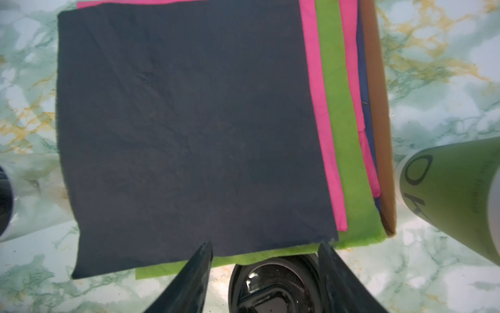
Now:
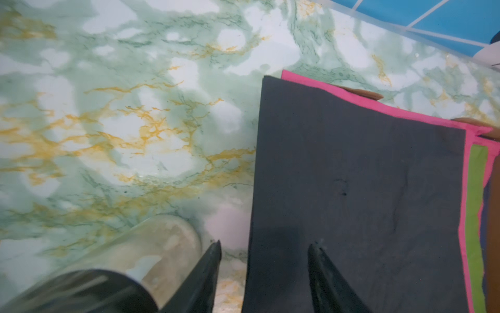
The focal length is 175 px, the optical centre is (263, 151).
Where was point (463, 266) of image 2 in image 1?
[318, 123]
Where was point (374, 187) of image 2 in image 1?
[179, 70]
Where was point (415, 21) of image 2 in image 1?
out of view
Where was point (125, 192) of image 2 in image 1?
hidden
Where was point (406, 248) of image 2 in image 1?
[227, 116]
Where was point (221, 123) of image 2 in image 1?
hidden
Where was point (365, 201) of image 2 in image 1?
[170, 83]
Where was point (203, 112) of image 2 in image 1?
hidden
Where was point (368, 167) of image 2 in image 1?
[170, 53]
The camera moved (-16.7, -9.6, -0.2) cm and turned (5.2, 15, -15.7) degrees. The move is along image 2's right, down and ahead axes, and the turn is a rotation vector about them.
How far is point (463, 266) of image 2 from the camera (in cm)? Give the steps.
In image 1: (318, 123)
Lens distortion: small, but non-square pixels can throw off triangulation
Depth by eye ≈ 15.2 cm
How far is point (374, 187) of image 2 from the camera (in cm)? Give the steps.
In image 1: (179, 70)
Lens distortion: small
With the camera's turn undone = (179, 70) rotated by (-5.2, -15, 15.7) degrees = (148, 49)
Parallax in x = 148 - 374 = -226 px
Pixels from centre = 148 - 263 = -115 px
Depth = (focal length × move right - pixels from centre × move ahead) / parallax = (175 × (-16.7) - (-115) × (-0.2)) / (-226) = (-2922.5 - 23) / (-226) = -2945.5 / (-226) = 13.0 cm
